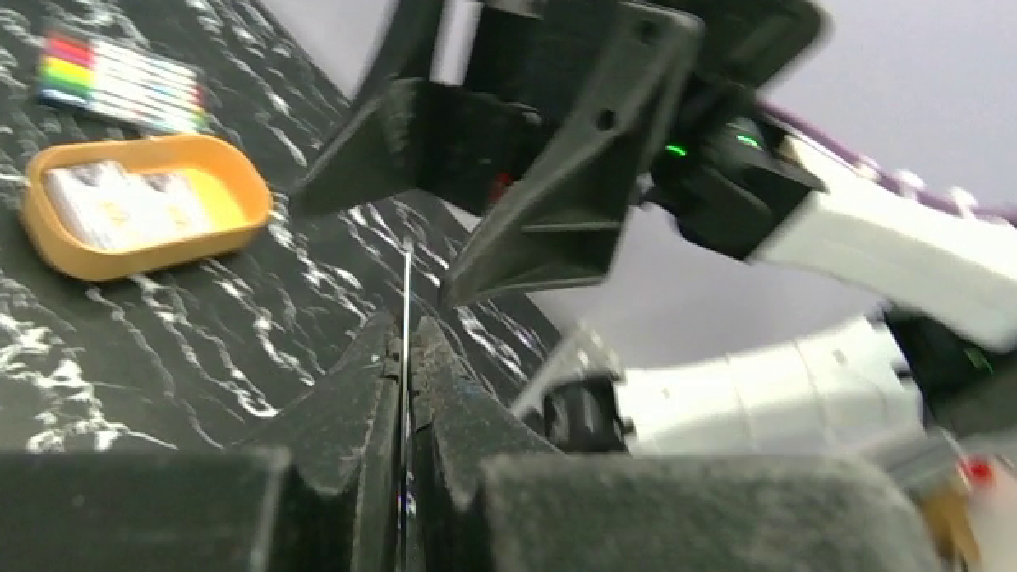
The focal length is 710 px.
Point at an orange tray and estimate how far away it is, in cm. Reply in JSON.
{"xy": [199, 155], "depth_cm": 63.4}
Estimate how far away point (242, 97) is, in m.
0.759
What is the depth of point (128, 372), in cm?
49.6
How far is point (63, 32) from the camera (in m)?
0.643
